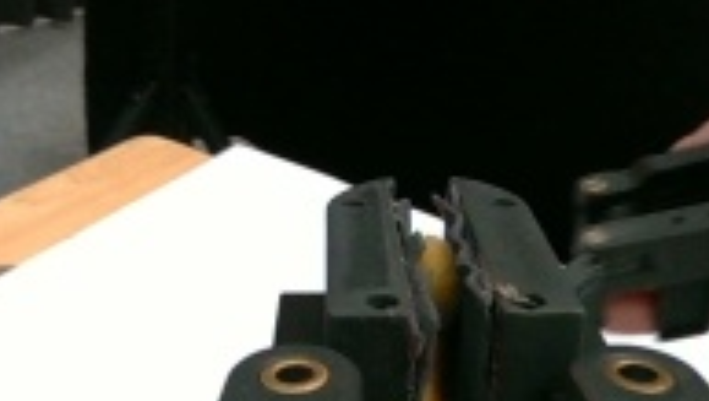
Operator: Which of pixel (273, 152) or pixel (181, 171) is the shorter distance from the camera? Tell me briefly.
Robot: Between pixel (181, 171) and pixel (273, 152), the nearer to the camera turns out to be pixel (181, 171).
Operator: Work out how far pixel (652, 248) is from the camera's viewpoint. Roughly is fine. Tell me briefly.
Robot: In this image, the depth of pixel (652, 248) is roughly 0.2 metres.
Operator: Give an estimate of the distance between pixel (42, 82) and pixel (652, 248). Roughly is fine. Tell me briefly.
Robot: A string stretched from pixel (42, 82) to pixel (652, 248) would measure 2.3 metres.
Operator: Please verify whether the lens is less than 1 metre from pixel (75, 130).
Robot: Nope.
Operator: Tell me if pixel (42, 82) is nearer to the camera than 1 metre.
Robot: Nope.
